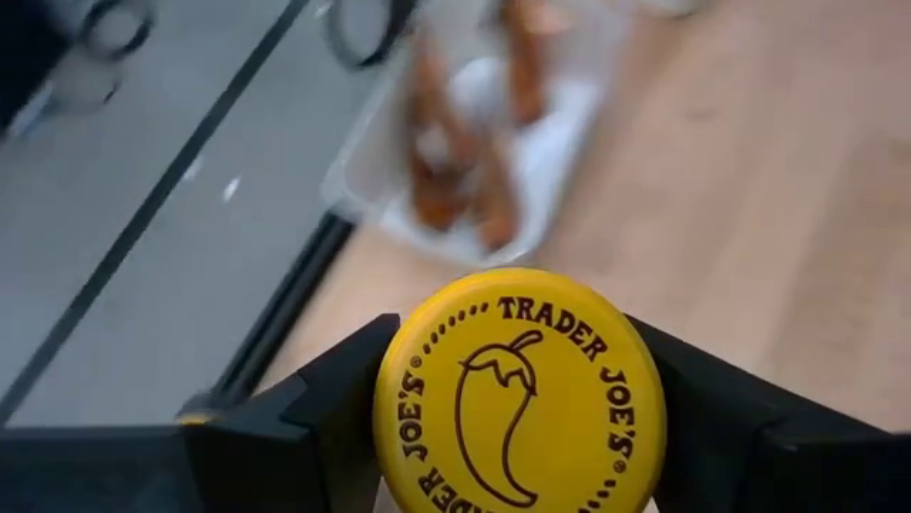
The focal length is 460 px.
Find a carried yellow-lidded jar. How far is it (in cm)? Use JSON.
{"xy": [520, 399], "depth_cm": 7.4}
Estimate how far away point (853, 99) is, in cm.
33.5
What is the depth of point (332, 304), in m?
0.36
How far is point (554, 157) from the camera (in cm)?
35.9
